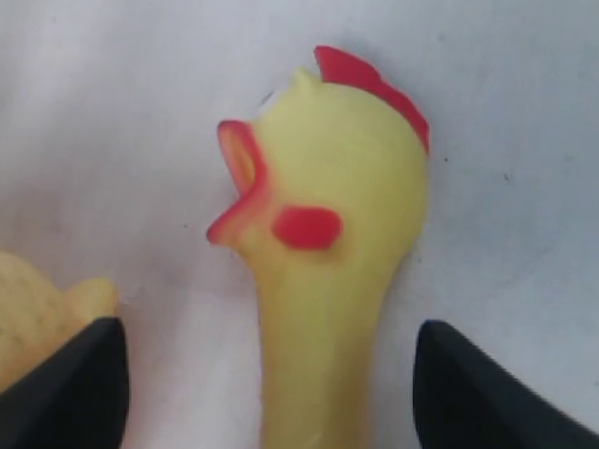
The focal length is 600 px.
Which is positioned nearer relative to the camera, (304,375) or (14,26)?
(304,375)

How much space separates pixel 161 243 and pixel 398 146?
0.254 ft

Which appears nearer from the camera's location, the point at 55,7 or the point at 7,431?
the point at 7,431

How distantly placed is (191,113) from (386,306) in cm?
8.4

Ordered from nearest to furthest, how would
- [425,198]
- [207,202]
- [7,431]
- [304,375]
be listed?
[7,431] → [304,375] → [425,198] → [207,202]

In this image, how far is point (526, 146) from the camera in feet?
0.577

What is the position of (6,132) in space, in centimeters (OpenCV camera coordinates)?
(-9.5, -3.0, 19.0)

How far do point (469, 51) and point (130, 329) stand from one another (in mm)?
131

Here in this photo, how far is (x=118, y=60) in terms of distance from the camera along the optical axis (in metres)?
0.195

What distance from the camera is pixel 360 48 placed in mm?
189

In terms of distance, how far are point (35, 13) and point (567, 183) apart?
0.180 meters

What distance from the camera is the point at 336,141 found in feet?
0.423

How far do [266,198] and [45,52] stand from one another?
119 mm

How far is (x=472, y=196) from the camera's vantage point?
0.566ft

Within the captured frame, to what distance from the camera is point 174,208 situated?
17.8 cm

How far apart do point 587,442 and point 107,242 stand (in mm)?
136

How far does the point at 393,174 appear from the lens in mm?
133

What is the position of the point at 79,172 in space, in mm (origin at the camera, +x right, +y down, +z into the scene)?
(-69, -16, 184)

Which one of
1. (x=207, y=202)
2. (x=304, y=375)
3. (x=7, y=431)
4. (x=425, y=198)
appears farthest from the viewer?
(x=207, y=202)

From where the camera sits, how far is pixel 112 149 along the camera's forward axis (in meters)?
0.185

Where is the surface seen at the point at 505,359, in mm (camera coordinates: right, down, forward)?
(53, 34, 159)

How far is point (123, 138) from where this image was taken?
0.611 ft

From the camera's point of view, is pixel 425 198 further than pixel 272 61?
No
